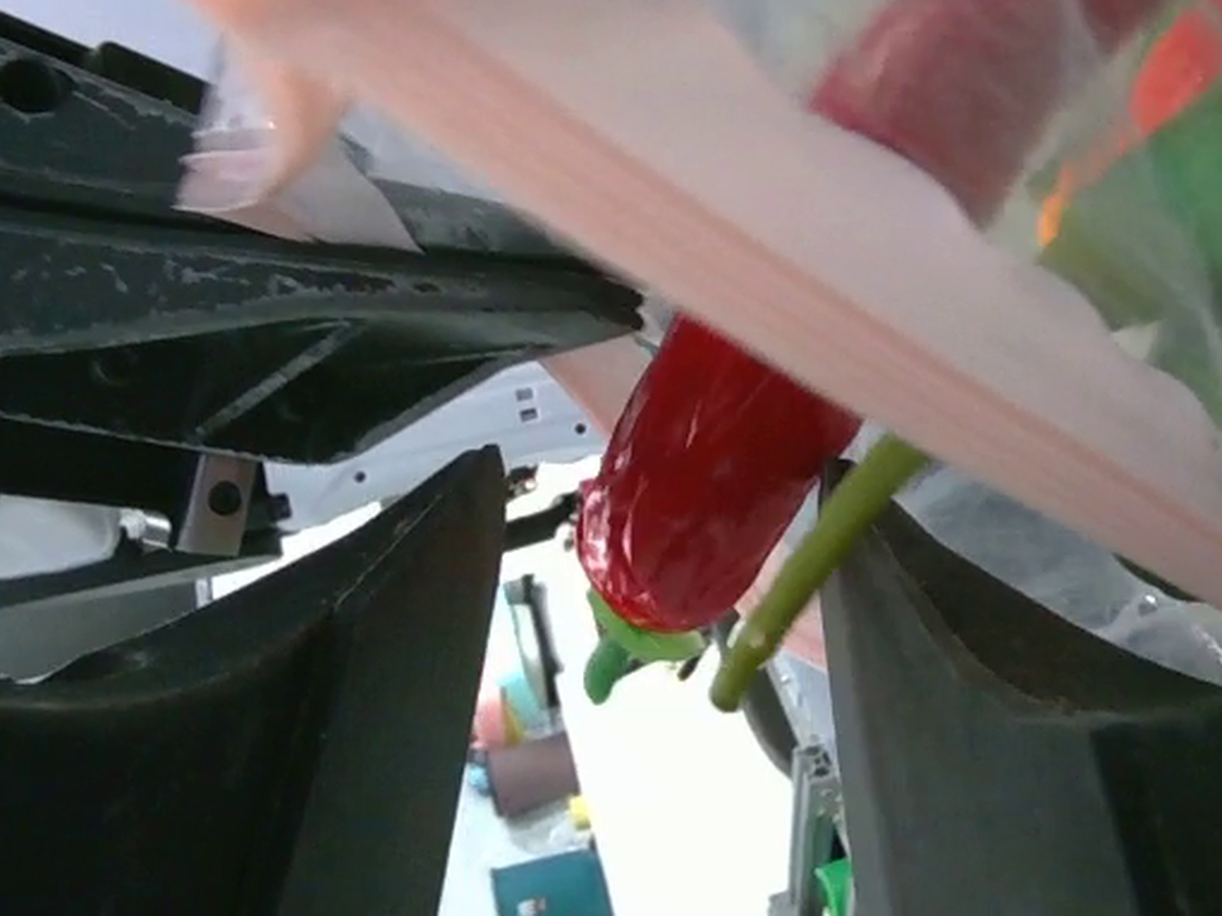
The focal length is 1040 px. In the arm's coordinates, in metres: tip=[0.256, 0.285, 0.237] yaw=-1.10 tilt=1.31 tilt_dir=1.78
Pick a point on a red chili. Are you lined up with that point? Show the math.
Red chili: pixel (718, 462)
Where the gripper would land, going straight down: (657, 467)
Gap right in the picture ≈ 0.005 m
Gap up in the picture ≈ 0.004 m
Picture right, in the arm's axes = (cos(yaw), sin(yaw)) = (cos(-1.10), sin(-1.10)) = (0.454, -0.891)
Picture up, in the arm's axes = (-sin(yaw), cos(yaw)) = (0.891, 0.454)
Move = gap right * picture right + gap up * picture up = 0.005 * (0.454, -0.891) + 0.004 * (0.891, 0.454) = (0.006, -0.003) m
New position = tip + move = (0.256, 0.285) + (0.006, -0.003) = (0.262, 0.282) m
Length of the move = sqrt(0.006^2 + (-0.003)^2) = 0.007 m
Lined up (within 0.02 m)? 0.007 < 0.02, so yes
